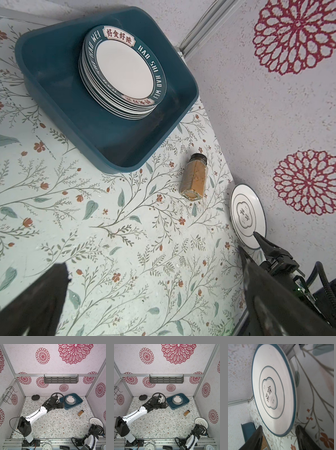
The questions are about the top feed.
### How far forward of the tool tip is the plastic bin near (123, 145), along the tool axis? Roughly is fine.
The plastic bin near (123, 145) is 31 cm ahead.

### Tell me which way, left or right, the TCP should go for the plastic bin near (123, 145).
Left, I think.

